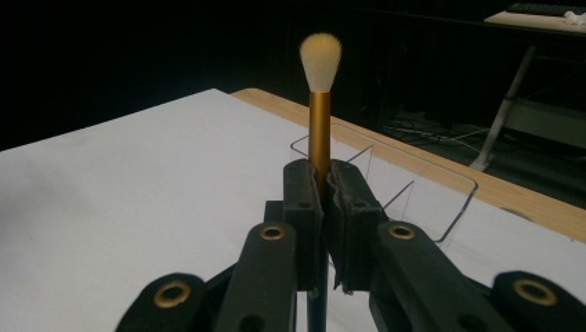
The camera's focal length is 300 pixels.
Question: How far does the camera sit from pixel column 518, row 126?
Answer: Roughly 56.0 inches.

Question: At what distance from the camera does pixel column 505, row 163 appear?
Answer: Roughly 64.9 inches.

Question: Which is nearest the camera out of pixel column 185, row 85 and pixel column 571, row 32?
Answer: Pixel column 571, row 32.

